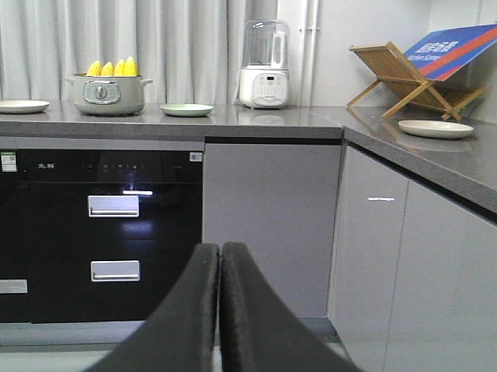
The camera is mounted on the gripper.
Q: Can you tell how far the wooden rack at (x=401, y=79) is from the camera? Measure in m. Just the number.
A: 1.732
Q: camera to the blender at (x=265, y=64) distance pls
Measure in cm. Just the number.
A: 189.5
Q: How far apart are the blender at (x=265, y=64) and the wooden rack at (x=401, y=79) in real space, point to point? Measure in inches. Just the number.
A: 21.9
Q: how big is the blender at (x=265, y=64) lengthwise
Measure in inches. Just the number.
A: 14.7
